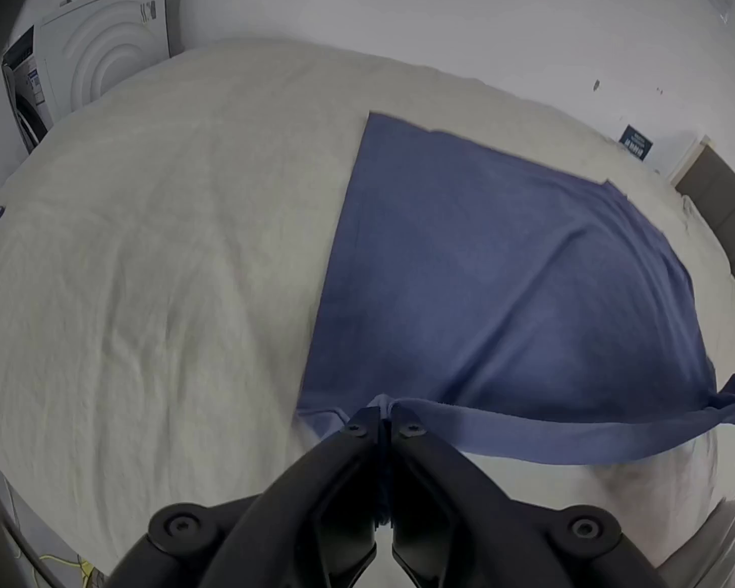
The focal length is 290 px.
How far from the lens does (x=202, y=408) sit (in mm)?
164

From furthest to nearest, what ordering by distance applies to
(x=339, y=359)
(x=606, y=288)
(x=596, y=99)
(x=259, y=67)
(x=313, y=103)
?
(x=596, y=99) > (x=259, y=67) > (x=313, y=103) > (x=606, y=288) > (x=339, y=359)

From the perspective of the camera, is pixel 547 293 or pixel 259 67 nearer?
pixel 547 293

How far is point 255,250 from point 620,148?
1.264 m

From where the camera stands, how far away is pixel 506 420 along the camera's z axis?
5.77 inches

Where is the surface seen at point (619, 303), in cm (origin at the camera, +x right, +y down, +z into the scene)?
(31.8, 1.5, 26.8)

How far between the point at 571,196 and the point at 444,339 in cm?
35.5

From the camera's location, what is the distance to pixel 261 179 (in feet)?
0.900

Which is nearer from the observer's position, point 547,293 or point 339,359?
point 339,359

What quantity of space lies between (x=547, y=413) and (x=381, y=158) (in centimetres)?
32.0

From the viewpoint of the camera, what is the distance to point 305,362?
19.3 cm

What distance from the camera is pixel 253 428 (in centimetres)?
16.5

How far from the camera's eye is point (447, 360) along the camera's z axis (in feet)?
0.678

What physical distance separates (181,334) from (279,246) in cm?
10.9

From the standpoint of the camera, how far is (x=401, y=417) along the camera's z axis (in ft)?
0.320

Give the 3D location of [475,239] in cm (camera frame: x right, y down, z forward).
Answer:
(11.0, -5.6, 27.4)

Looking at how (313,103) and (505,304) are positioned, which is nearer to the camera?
(505,304)

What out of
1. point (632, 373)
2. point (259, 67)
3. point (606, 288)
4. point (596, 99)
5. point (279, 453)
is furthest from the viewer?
point (596, 99)

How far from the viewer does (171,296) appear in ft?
0.650

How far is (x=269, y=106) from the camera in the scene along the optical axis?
1.189 feet

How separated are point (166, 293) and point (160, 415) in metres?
0.097

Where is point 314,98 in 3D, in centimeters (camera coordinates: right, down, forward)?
(-9.3, -32.2, 39.6)

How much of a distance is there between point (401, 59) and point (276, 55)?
425 mm
